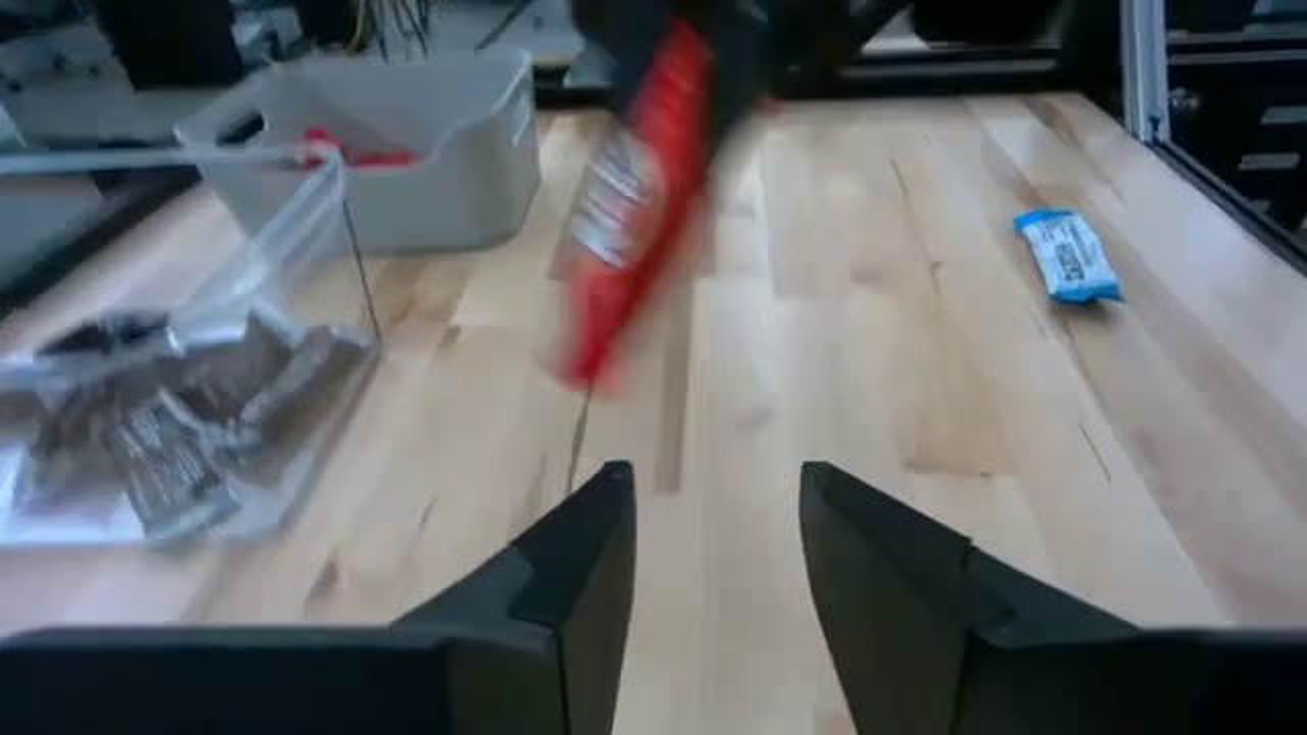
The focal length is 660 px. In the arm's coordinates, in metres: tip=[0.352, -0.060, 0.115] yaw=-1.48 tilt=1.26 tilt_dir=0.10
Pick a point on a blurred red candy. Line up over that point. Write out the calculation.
Blurred red candy: pixel (636, 184)
Spot straight below the gripper: below the picture
Gap right in the picture ~ -0.013 m
Gap up in the picture ~ 0.051 m
Picture right, in the arm's axes = (cos(yaw), sin(yaw)) = (cos(-1.48), sin(-1.48)) = (0.091, -0.996)
Picture up, in the arm's axes = (-sin(yaw), cos(yaw)) = (0.996, 0.091)
Move = gap right * picture right + gap up * picture up = -0.013 * (0.091, -0.996) + 0.051 * (0.996, 0.091) = (0.050, 0.018) m
New position = tip + move = (0.352, -0.060) + (0.050, 0.018) = (0.402, -0.042) m
Length of the move = sqrt(0.050**2 + 0.018**2) = 0.053 m
Already lined up (within 0.02 m)? 0.053 >= 0.02, so no
